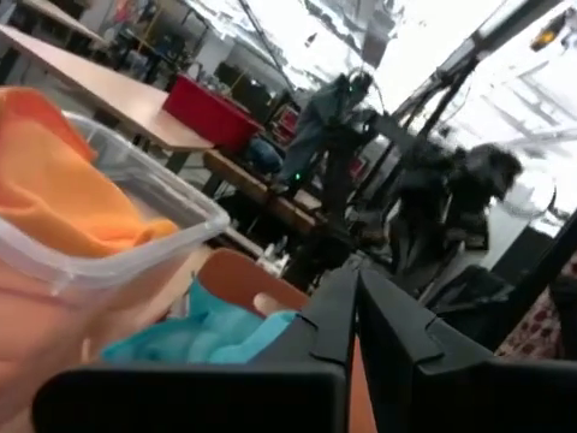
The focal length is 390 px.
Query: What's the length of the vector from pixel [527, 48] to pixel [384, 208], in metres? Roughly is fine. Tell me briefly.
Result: The Euclidean distance from pixel [527, 48] to pixel [384, 208] measures 3.53 m.
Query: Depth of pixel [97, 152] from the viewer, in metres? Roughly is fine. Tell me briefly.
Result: Relative to the camera, pixel [97, 152] sits at a depth of 0.41 m.
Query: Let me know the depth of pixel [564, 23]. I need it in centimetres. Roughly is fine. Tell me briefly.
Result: From where the picture was taken, pixel [564, 23] is about 284 cm away.
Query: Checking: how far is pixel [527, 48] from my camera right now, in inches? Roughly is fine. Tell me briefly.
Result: Along the camera's viewing axis, pixel [527, 48] is 125 in out.
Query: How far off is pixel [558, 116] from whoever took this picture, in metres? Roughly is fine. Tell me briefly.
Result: The distance between the lens and pixel [558, 116] is 3.95 m.
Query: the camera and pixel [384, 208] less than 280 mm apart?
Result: nope
